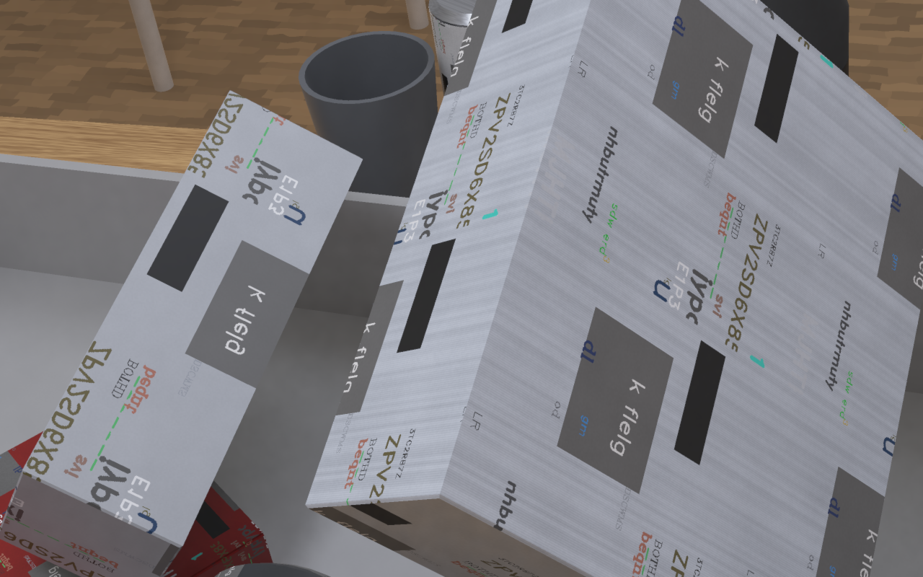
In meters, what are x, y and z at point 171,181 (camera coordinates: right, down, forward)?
(-0.141, -0.052, 0.795)

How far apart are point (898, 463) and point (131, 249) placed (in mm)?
395

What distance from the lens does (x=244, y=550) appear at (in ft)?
2.178

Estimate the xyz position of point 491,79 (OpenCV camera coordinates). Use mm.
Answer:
(9, -64, 504)

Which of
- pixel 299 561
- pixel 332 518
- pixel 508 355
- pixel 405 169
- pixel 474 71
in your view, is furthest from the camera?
pixel 405 169

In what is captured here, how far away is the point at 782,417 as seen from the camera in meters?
0.507

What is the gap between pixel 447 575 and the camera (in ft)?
1.613

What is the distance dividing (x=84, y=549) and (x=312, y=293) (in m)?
0.226

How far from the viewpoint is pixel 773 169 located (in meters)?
0.522

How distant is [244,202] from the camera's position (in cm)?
66.3

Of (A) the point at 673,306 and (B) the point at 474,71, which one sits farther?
(B) the point at 474,71

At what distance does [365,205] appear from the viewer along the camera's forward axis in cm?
76.0

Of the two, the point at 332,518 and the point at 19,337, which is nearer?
the point at 332,518

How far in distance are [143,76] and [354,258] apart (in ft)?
5.497

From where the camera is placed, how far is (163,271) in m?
0.635

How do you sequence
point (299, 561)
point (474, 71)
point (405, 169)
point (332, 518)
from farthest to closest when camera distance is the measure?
point (405, 169), point (299, 561), point (474, 71), point (332, 518)

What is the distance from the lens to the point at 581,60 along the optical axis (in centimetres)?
47.5

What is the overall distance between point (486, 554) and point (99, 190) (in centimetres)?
42.5

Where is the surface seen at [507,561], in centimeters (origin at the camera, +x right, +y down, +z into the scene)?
(1.3, 7.6, 45.7)

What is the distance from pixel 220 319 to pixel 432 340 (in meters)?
0.197

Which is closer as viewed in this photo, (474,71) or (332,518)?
(332,518)

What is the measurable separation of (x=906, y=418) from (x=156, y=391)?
1.047ft

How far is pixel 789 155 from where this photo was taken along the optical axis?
1.734 ft
